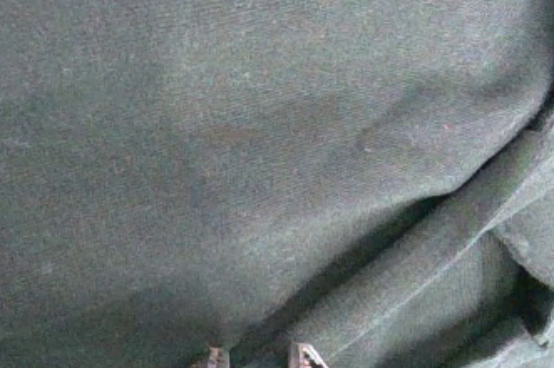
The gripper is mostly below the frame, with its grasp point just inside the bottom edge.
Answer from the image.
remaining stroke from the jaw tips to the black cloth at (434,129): 3.6 centimetres
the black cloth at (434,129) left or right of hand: right
